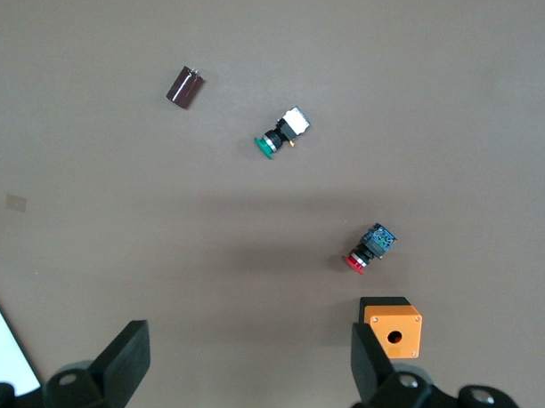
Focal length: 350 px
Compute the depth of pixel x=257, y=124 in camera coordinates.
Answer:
51.2cm
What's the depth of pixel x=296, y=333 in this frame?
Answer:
57.4cm
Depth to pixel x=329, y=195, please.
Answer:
53.2cm
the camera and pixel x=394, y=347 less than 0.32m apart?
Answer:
Nope
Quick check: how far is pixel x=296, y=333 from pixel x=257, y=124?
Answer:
34.7cm
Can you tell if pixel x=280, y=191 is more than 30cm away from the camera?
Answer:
Yep
